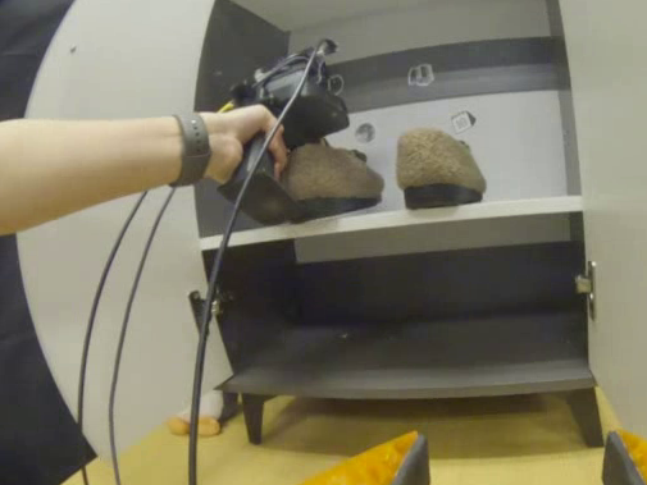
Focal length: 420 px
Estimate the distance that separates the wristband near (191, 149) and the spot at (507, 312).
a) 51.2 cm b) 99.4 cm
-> a)
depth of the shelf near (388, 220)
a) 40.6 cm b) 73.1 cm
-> a)
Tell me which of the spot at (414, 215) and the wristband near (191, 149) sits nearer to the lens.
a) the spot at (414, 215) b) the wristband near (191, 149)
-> b)
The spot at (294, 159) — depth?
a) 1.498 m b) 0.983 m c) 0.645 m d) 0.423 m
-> d)
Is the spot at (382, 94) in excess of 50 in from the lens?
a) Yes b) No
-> b)
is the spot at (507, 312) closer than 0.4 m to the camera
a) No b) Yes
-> a)
